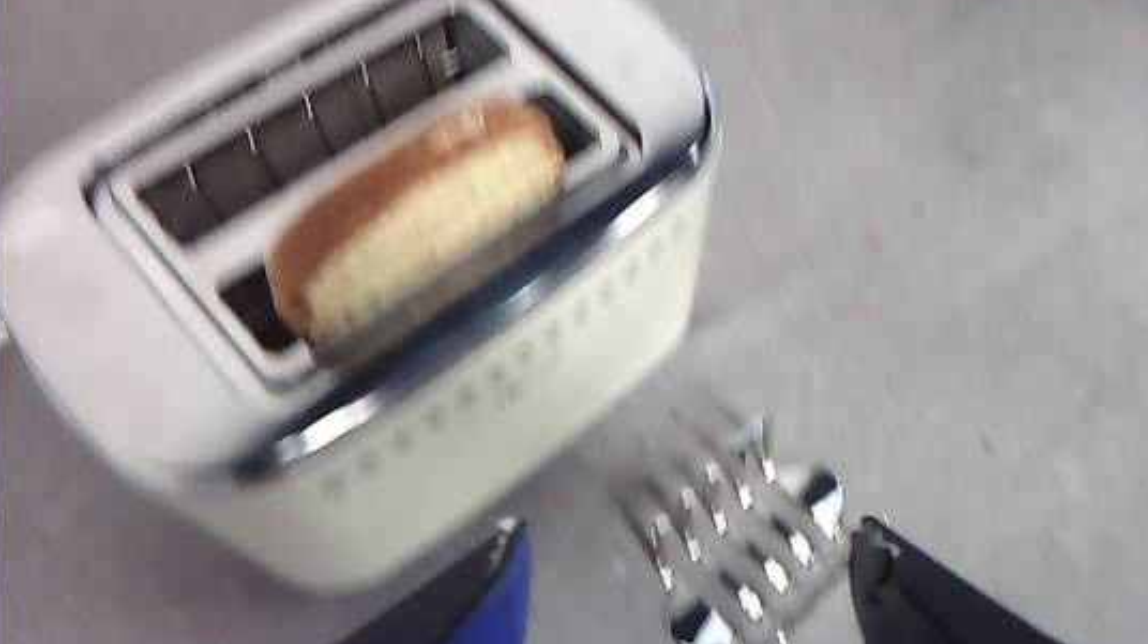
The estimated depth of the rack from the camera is 49 cm.
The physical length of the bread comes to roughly 11 cm.
